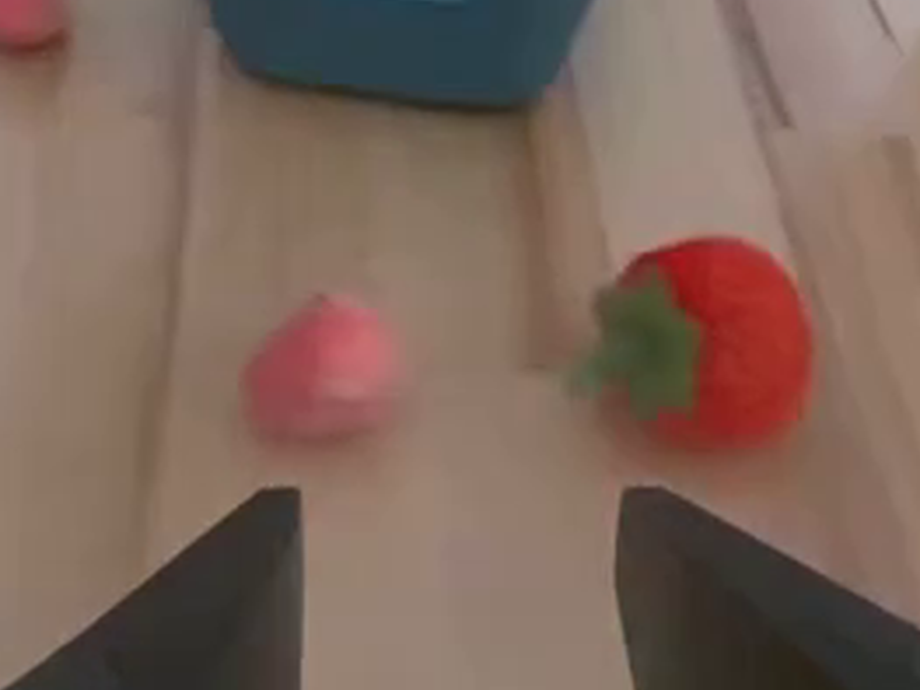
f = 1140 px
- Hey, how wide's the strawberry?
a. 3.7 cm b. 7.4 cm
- a
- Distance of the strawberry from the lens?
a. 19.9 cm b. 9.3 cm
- a
